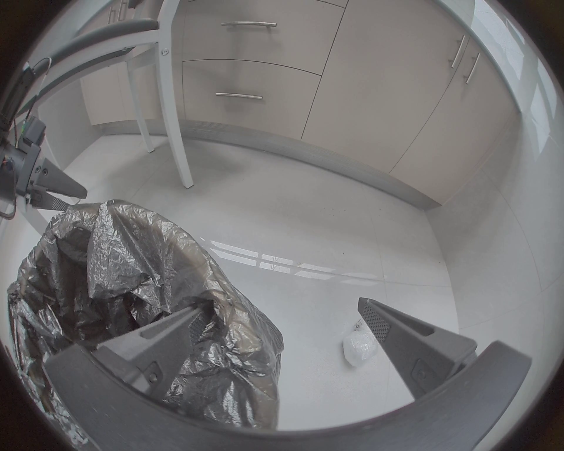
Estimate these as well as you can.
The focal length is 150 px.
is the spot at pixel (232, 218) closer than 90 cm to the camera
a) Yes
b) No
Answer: a) Yes
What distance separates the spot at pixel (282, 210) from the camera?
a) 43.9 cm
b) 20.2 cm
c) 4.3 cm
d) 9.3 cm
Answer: a) 43.9 cm
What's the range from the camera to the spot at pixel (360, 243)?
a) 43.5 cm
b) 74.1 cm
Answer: a) 43.5 cm
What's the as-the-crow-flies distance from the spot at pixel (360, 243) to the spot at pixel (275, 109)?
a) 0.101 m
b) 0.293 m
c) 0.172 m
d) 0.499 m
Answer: d) 0.499 m
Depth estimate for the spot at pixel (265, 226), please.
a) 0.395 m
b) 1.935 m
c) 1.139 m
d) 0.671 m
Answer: a) 0.395 m
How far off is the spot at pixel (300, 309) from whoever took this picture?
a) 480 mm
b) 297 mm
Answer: b) 297 mm
